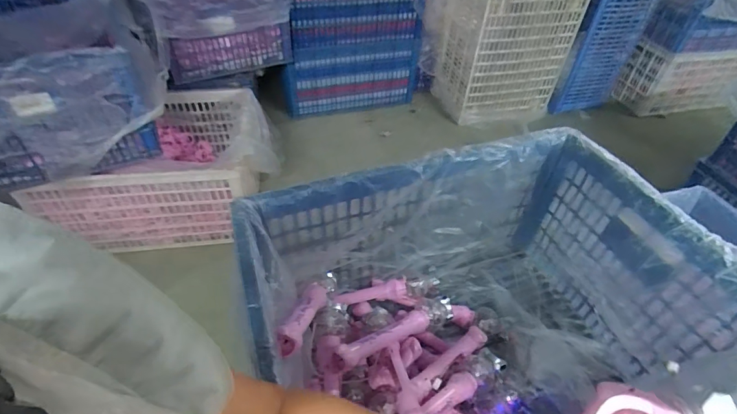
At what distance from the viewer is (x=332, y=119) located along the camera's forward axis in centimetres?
234.8

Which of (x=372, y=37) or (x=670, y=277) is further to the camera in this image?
(x=372, y=37)

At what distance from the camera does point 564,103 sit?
2.545 metres

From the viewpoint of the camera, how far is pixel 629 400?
0.897 ft

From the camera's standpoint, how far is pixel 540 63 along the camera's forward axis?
2284mm

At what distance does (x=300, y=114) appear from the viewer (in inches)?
93.15

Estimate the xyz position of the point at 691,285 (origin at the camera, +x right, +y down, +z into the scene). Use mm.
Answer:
(618, 150, 777)

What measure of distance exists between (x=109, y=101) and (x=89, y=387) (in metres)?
1.284

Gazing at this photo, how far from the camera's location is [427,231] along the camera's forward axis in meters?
1.015

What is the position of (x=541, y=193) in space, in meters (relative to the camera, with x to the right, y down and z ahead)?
(0.473, -0.036, 1.110)

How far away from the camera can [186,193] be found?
59.67 inches

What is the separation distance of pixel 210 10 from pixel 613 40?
6.994 feet

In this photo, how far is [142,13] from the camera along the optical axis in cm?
147.4

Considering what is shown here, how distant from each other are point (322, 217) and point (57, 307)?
69.5cm

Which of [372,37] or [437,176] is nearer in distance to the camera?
[437,176]

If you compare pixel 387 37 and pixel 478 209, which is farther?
pixel 387 37

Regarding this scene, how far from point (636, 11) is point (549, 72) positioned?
0.507 meters

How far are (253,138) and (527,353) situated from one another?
1.249 metres

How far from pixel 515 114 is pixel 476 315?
1.786m

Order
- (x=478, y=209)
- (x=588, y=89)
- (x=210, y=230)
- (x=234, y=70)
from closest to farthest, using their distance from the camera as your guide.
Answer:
(x=478, y=209)
(x=210, y=230)
(x=234, y=70)
(x=588, y=89)

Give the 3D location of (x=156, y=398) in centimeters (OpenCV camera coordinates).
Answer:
(-11.4, 10.3, 21.9)

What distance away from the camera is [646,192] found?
845 millimetres

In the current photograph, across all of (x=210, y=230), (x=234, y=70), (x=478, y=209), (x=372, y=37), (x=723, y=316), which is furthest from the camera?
(x=372, y=37)
